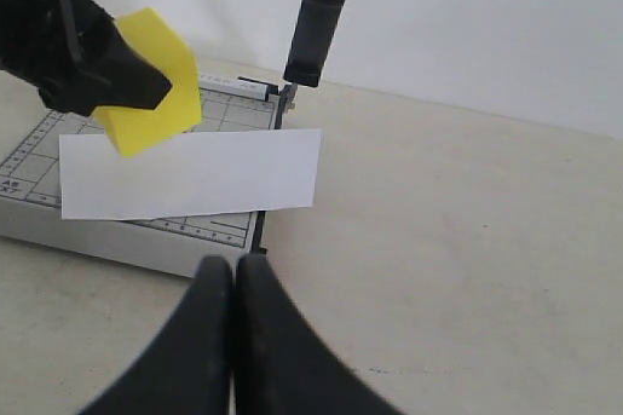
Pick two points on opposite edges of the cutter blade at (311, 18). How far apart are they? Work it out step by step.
Actual size ≈ 1.8 cm
Edge pixels: (297, 15), (336, 26)
Apparent size = √((336 - 297)² + (26 - 15)²) = 41 px
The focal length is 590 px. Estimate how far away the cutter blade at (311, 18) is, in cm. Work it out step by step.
Distance from the camera = focal length × actual size / apparent size = 590 × 1.8 / 41 = 25.9 cm
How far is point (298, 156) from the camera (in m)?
0.45
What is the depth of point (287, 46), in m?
0.68
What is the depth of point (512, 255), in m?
0.46
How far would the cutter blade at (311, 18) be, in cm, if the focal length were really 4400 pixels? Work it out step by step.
Distance from the camera = focal length × actual size / apparent size = 4400 × 1.8 / 41 = 193.2 cm
